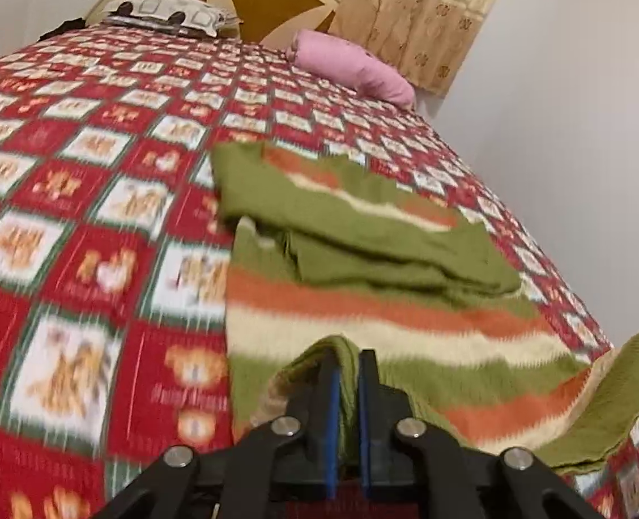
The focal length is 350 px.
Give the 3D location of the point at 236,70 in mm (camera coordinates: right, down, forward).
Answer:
(-254, -558, 898)

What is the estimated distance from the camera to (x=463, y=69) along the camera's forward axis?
1.756 meters

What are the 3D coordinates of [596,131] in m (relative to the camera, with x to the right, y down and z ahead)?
(1.255, -0.612, 1.138)

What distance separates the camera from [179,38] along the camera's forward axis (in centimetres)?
109.3

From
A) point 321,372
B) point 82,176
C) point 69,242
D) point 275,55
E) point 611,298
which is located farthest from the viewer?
point 275,55

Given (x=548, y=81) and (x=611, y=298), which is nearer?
(x=611, y=298)

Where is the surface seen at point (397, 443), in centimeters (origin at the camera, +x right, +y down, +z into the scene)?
(1.8, 4.4, 7.4)

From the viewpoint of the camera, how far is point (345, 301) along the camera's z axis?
0.283 m

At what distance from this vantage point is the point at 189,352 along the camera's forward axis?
0.681 feet

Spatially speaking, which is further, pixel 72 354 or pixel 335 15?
pixel 335 15

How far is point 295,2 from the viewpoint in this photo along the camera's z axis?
4.619 feet

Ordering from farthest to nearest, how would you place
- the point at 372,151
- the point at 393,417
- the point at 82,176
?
the point at 372,151 > the point at 82,176 > the point at 393,417

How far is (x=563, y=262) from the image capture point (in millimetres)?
1301

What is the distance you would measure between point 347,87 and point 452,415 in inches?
52.05

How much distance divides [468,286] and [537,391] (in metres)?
0.146

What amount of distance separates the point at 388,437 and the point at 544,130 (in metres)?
1.955

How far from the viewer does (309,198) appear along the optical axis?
381mm

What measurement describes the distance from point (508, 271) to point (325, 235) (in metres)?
0.310

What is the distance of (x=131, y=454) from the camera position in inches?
5.66

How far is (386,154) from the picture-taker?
74.5 centimetres

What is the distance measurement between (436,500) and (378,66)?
5.003ft

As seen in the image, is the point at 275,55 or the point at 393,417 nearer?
the point at 393,417

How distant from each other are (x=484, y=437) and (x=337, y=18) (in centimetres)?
186.1
